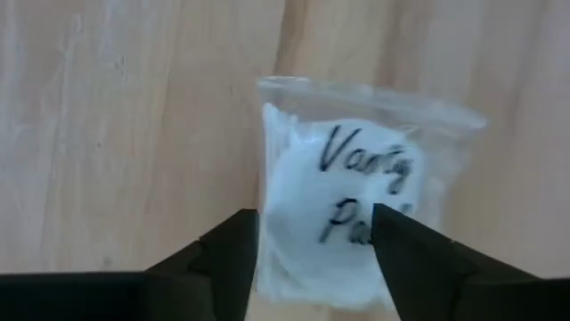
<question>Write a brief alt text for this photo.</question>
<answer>Gripper over a labelled plastic packet on wood</answer>
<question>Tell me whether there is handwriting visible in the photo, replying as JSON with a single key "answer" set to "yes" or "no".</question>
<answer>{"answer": "yes"}</answer>
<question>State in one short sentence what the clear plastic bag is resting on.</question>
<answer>The clear plastic bag is resting on a light wooden surface.</answer>
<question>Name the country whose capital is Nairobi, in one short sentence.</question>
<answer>Nairobi is the capital of Kenya.</answer>
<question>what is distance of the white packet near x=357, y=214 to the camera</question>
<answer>Approximately 12.9 cm.</answer>
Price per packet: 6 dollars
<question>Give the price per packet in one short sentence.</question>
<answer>The price per packet is 6 dollars.</answer>
